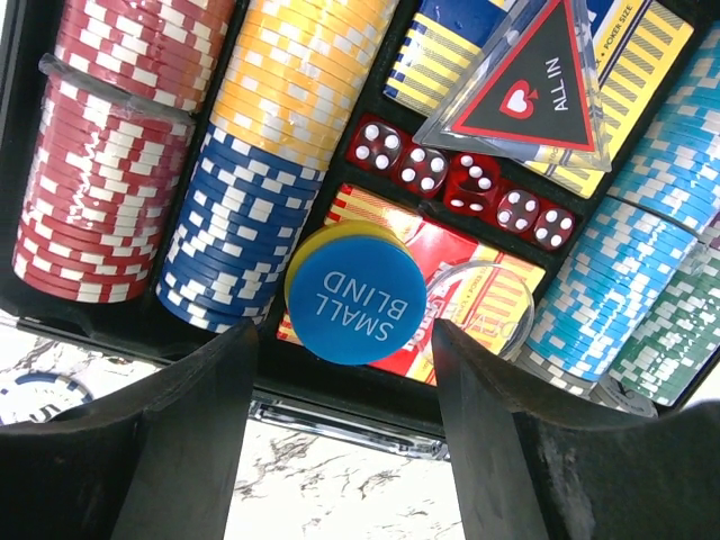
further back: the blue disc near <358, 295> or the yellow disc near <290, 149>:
blue disc
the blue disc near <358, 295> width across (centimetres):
4.9
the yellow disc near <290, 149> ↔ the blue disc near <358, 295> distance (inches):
2.2
